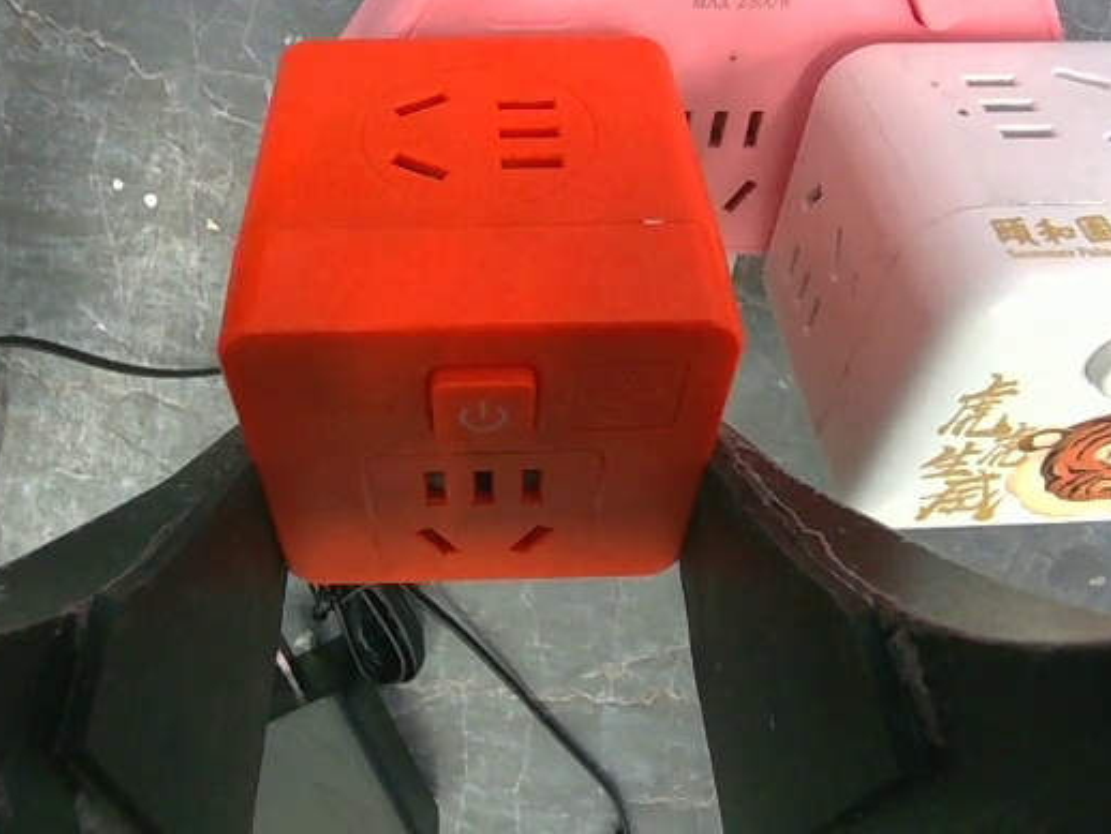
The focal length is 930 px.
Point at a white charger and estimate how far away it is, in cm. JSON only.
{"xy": [1067, 288], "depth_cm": 11.0}
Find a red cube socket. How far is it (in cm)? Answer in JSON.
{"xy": [479, 350], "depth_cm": 10.3}
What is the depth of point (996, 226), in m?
0.12
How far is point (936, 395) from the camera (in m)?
0.12
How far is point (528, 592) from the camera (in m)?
0.21
